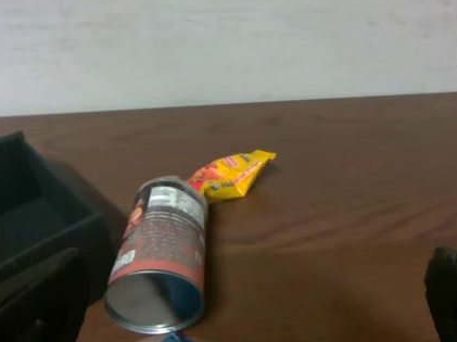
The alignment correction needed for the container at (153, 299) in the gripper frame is 6.6 centimeters left and 11.7 centimeters down.
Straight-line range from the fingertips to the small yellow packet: 28.2 centimeters.
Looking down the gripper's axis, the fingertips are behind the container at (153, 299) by 9.7 centimeters.
